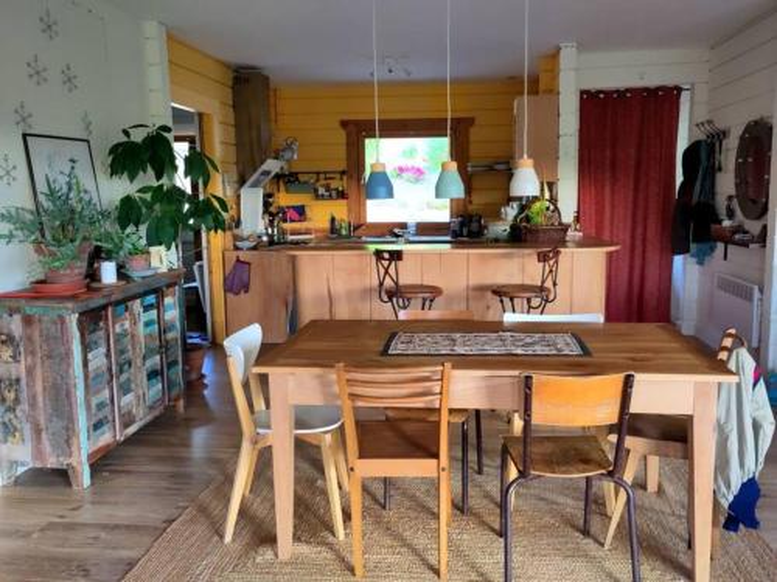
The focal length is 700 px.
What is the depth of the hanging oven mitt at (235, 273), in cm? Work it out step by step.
Edge pixels: (237, 256), (237, 295)
Actual size ≈ 34.2 cm
Size in pixels = 295 - 256 = 39 px
Distance from the camera = focal length · actual size / size in pixels = 700 · 34.2 / 39 = 613.8 cm
